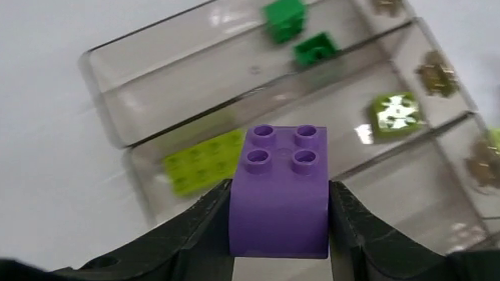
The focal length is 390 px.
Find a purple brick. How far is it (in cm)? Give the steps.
Pixel: (279, 205)
Edges: (230, 191), (328, 191)
Span in the image = 328 - 230 = 98 px
True span ~ 3.1 cm
Distance = focal length * true span / span in the image = 390 * 3.1 / 98 = 12.3 cm
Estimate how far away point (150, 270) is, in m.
0.067
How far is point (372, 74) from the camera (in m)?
0.335
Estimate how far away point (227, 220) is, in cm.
12.5
